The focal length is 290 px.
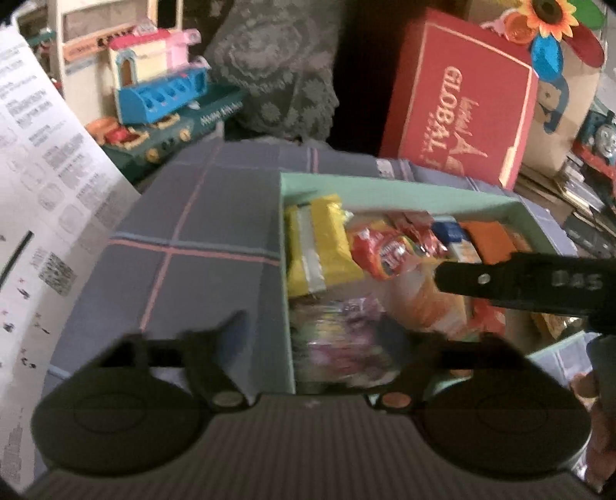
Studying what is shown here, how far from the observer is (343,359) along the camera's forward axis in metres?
0.21

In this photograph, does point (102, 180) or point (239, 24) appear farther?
point (239, 24)

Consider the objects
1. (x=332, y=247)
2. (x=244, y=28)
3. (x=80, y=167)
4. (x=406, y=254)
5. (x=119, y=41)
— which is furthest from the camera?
(x=244, y=28)

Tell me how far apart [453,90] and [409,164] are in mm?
218

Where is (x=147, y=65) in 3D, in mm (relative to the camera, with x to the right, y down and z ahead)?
(-424, -469, 544)

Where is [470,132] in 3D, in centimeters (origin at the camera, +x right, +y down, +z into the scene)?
(35.0, -25.0, 52.2)

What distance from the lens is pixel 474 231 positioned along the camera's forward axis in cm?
35.0

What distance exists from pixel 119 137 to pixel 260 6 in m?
0.73

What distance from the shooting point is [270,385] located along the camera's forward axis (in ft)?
0.70

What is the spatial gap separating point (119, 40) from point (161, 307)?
0.63 meters

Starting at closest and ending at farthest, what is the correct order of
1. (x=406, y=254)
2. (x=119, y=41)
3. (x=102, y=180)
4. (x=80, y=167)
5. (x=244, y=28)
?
(x=406, y=254) → (x=80, y=167) → (x=102, y=180) → (x=119, y=41) → (x=244, y=28)

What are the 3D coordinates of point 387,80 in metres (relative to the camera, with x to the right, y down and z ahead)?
(0.210, -0.457, 0.676)

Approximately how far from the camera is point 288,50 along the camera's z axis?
760mm

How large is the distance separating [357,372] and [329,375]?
22 millimetres

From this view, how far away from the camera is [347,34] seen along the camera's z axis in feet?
2.06

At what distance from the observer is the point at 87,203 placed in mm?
340

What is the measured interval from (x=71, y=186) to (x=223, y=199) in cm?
25.4

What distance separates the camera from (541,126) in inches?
20.59

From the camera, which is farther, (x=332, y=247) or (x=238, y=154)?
(x=238, y=154)

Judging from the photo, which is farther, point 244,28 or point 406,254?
point 244,28

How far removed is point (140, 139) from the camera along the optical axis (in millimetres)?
529

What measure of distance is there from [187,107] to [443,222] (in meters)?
0.71

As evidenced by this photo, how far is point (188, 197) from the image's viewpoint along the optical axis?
0.36 m
